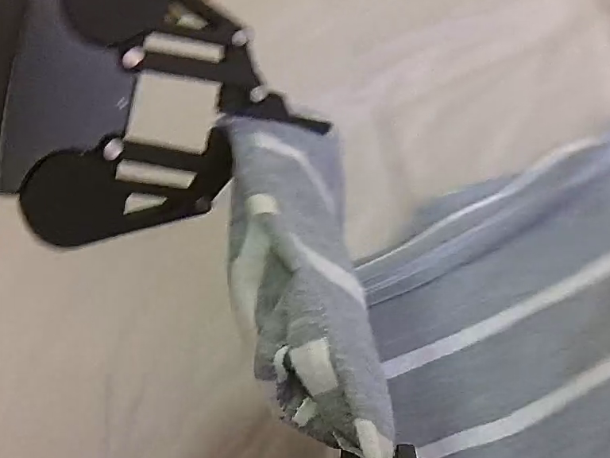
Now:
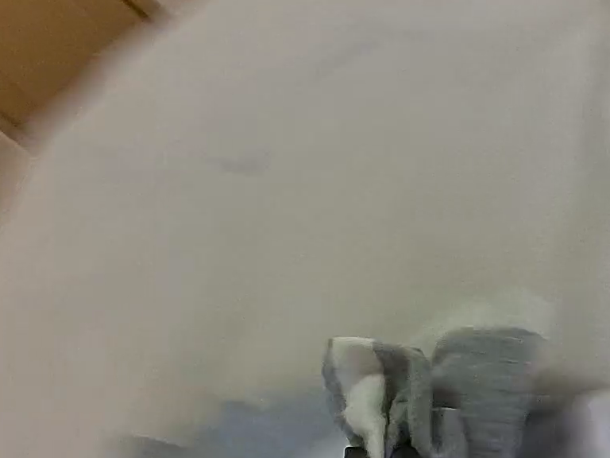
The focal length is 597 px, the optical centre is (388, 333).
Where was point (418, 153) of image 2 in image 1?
[526, 86]
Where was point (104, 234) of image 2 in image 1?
hidden
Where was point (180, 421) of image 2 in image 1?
[381, 248]
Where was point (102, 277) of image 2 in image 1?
hidden
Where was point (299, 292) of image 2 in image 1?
[464, 160]
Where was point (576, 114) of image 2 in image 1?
out of view
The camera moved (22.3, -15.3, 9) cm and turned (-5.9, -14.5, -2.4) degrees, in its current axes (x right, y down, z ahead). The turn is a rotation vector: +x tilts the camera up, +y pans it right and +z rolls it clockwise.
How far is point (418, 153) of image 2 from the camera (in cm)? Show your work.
Match in image 1: (526, 86)
Lens distortion: too large to triangulate
Estimated depth ≈ 31.1 cm
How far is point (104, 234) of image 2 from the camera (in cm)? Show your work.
Match in image 1: hidden, so can't triangulate
Estimated depth ≈ 53.3 cm
